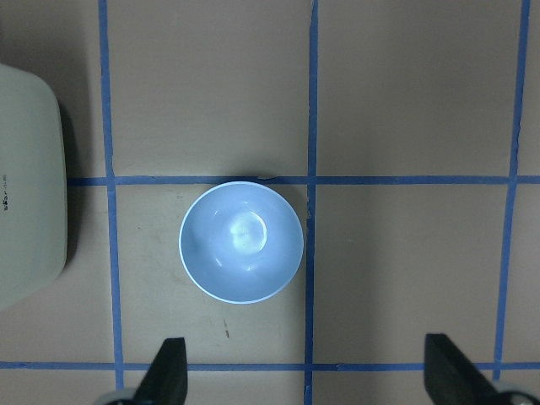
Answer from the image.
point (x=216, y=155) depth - 465 millimeters
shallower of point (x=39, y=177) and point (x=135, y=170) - point (x=39, y=177)
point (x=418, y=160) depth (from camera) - 464 millimeters
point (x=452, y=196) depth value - 469 millimeters
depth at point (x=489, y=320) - 489 millimeters
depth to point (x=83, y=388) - 499 millimeters
